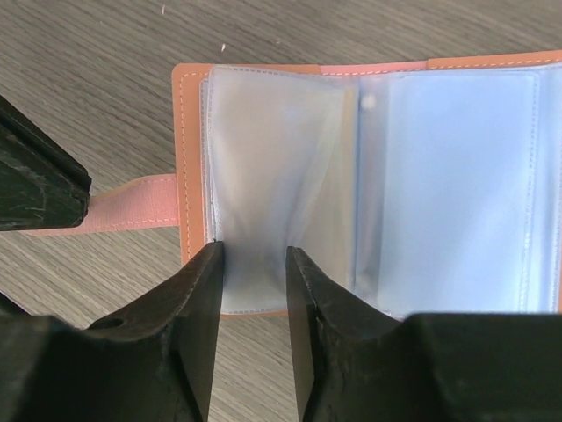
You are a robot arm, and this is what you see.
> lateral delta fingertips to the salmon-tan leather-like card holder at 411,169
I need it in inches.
2.4 in right
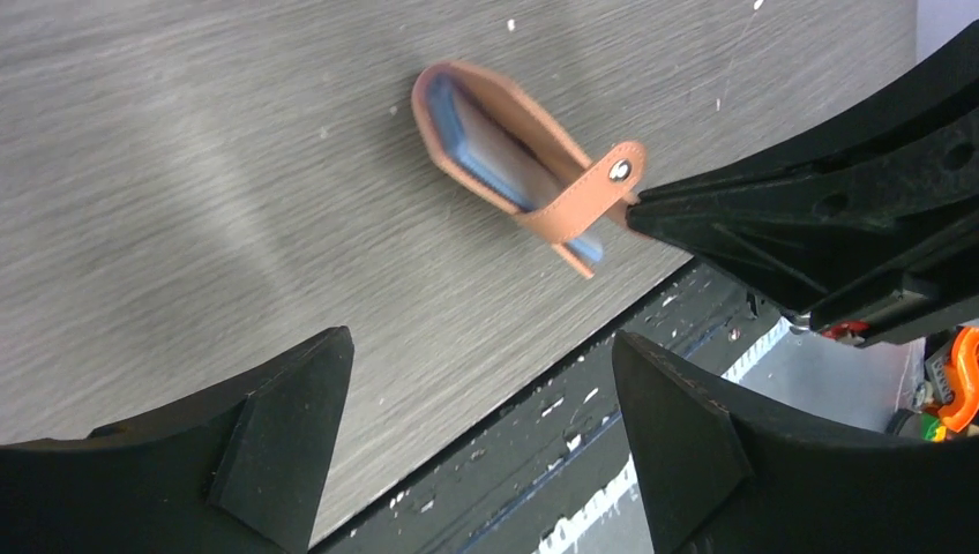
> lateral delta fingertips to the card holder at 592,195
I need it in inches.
1.7 in right
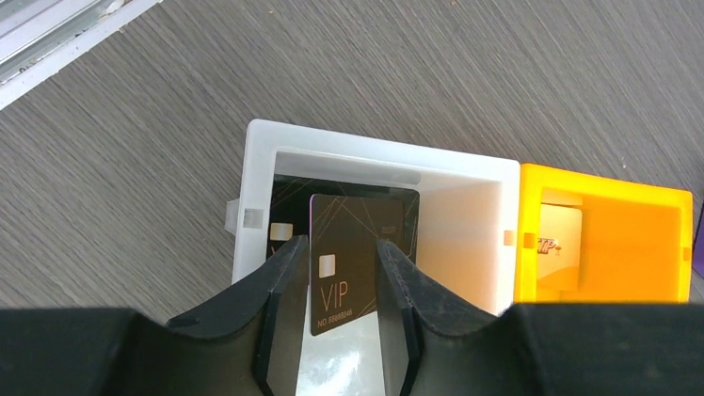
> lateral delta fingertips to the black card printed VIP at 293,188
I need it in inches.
0.9 in left
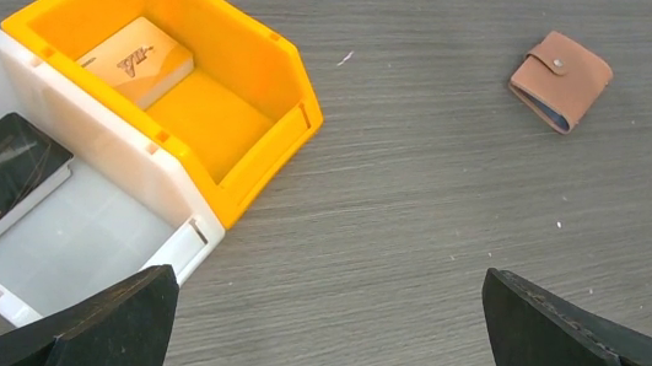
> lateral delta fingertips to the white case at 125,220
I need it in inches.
5.6 in left
